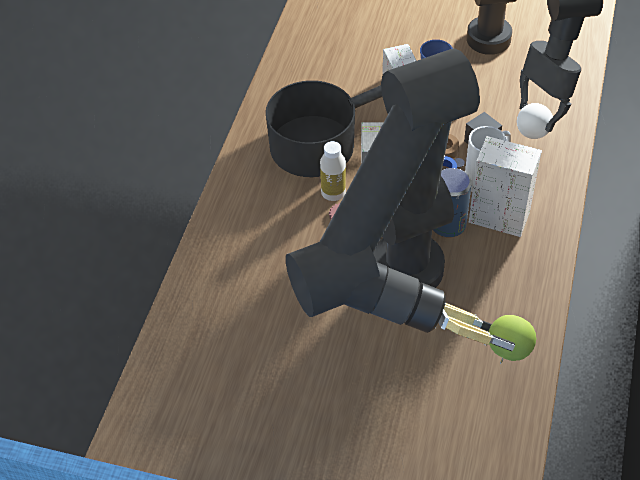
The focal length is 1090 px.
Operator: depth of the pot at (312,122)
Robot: about 7.1 ft
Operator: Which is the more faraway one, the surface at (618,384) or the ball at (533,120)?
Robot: the surface at (618,384)
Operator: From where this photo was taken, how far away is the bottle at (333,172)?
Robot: about 6.5 ft
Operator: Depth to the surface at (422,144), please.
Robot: about 5.0 ft
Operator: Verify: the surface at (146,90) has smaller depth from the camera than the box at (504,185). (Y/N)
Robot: N
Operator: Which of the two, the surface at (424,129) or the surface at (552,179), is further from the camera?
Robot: the surface at (552,179)
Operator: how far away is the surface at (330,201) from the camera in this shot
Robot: about 6.7 ft
